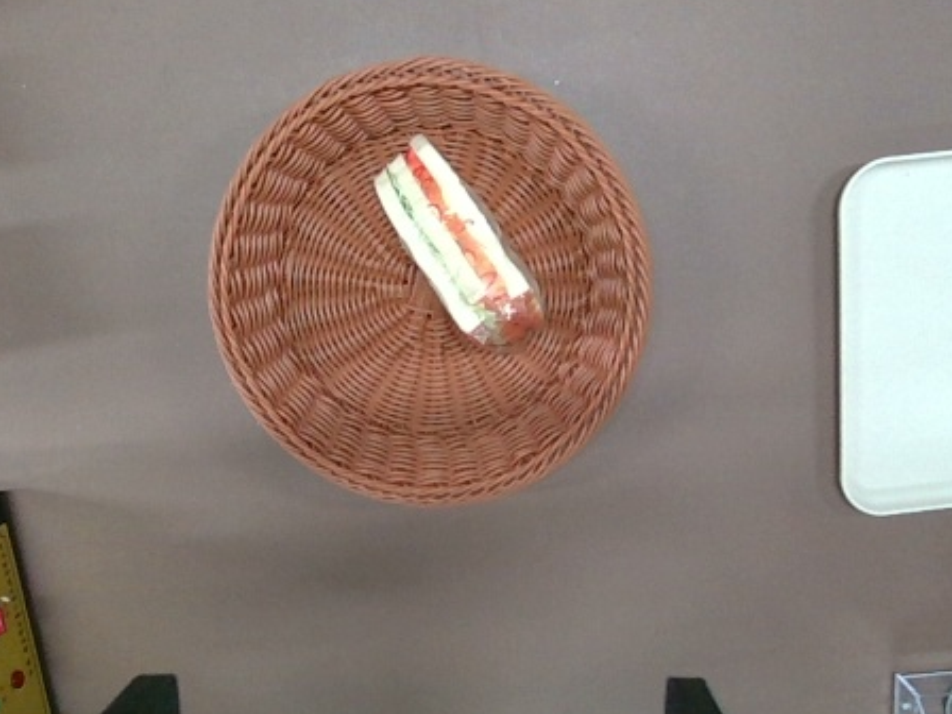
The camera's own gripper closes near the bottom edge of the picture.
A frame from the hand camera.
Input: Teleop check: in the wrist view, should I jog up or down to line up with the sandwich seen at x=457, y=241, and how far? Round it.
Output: 11 cm up in the wrist view.
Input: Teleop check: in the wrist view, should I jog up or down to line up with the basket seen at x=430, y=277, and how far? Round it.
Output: 8 cm up in the wrist view.
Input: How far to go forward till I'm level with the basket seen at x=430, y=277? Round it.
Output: 34 cm in the pointing direction.
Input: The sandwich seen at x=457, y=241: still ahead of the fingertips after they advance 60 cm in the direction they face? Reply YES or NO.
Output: NO.
